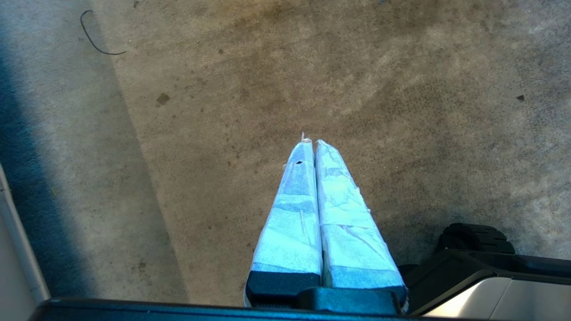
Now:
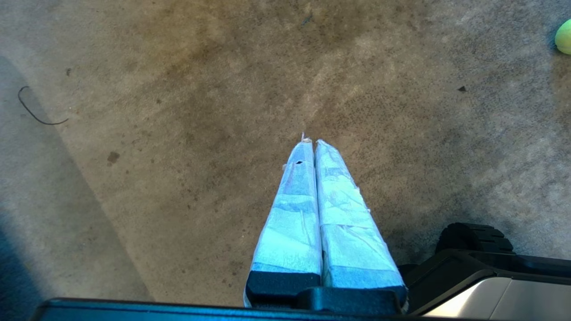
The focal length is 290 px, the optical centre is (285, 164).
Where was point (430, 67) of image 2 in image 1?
[494, 71]
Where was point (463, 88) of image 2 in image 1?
[521, 97]
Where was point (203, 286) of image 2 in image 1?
[227, 245]
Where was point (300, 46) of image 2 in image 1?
[372, 24]
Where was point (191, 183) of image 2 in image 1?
[236, 139]
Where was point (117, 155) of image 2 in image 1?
[167, 97]
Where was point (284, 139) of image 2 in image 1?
[338, 113]
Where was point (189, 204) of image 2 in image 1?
[229, 161]
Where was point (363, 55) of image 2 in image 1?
[431, 45]
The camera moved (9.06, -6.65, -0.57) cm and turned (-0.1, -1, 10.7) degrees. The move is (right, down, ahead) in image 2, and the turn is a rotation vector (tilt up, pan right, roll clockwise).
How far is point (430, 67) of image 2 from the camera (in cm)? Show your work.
In image 1: (494, 71)
Lens distortion: small
With the camera's turn undone = (494, 71) rotated by (0.1, 1, -10.7) degrees = (481, 31)
Disparity in x = 481 − 430 = 51 px
Pixels from centre = 481 − 285 = 196 px
Depth = (focal length × move right − pixels from centre × move ahead) ÷ disparity = (290 × 9.06 − 196 × (-0.57)) ÷ 51 = (2627.4 − (-111.72)) ÷ 51 = 2739.12 ÷ 51 = 53.7 cm
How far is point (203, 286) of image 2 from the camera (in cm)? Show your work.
In image 1: (227, 245)
Lens distortion: small
With the camera's turn undone = (227, 245) rotated by (0.1, 1, -10.7) degrees = (248, 253)
Disparity in x = 248 − 203 = 45 px
Pixels from centre = 248 − 285 = -37 px
Depth = (focal length × move right − pixels from centre × move ahead) ÷ disparity = (290 × 9.06 − (-37) × (-0.57)) ÷ 45 = (2627.4 − 21.09) ÷ 45 = 2606.31 ÷ 45 = 57.9 cm
